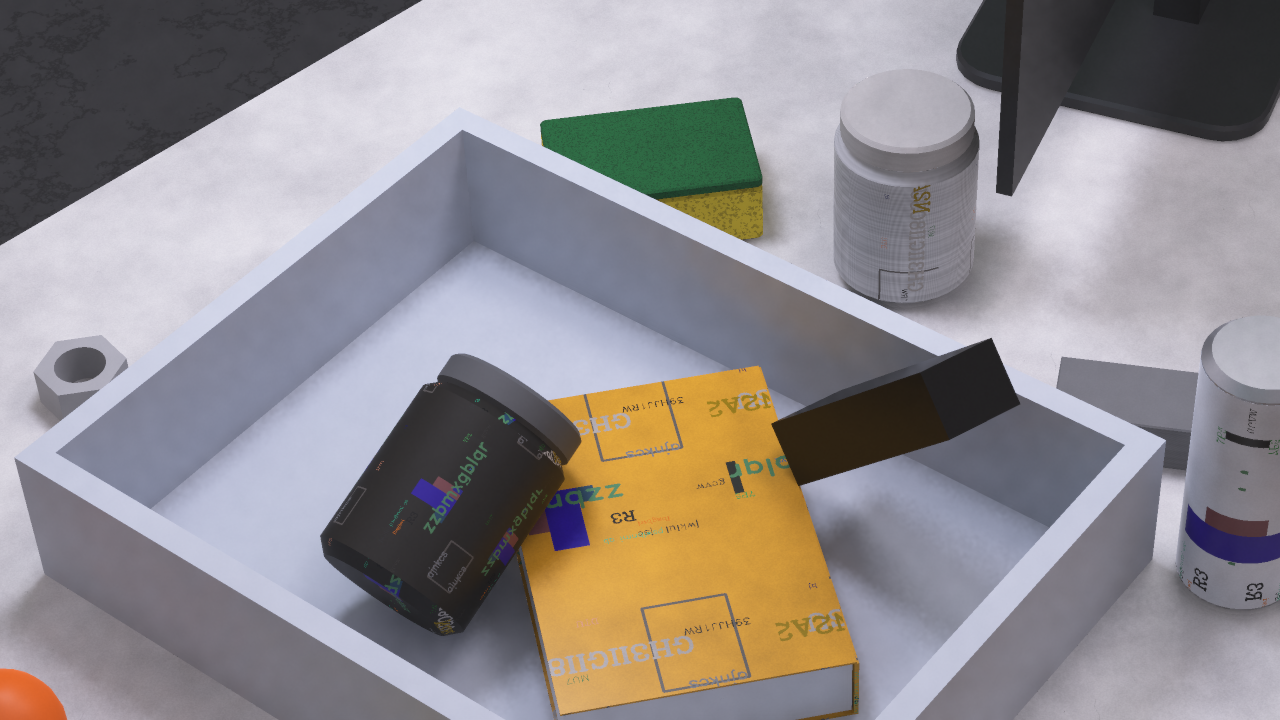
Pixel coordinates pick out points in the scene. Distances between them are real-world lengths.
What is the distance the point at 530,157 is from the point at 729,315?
0.127m

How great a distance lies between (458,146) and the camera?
1452 mm

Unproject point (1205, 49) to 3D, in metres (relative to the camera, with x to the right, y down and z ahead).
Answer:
(0.301, -0.165, 1.577)

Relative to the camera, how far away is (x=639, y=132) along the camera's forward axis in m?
1.497

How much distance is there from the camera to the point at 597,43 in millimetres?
1619

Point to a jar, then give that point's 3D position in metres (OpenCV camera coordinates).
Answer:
(451, 494), at (-0.080, 0.057, 1.255)

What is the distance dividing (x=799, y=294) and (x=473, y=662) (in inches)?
8.92

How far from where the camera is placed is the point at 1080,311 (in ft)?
4.744

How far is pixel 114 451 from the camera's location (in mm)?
1329

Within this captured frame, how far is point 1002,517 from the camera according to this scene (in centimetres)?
134.3

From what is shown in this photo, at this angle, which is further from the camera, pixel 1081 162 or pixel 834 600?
pixel 1081 162

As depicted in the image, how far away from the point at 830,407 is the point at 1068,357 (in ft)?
0.533

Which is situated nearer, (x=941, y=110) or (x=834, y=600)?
(x=834, y=600)

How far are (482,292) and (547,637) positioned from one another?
0.264 metres

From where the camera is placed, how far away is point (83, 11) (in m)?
2.967

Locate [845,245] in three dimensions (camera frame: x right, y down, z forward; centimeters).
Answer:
(10.0, -5.6, 144.4)

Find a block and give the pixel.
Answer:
(896, 413)

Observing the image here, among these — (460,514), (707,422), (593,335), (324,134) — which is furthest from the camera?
(324,134)

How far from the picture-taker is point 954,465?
1.355 meters
